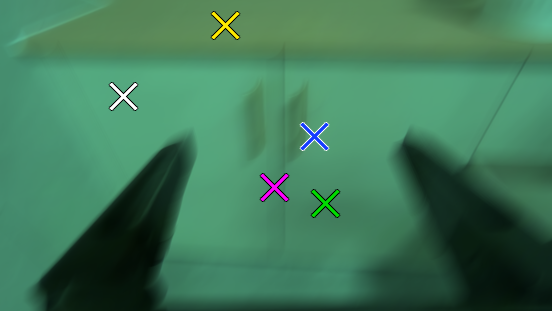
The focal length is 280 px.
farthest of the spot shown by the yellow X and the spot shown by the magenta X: The spot shown by the magenta X
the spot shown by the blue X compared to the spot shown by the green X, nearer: The spot shown by the blue X
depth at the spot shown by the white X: 0.538 metres
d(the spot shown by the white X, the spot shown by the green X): 0.515 metres
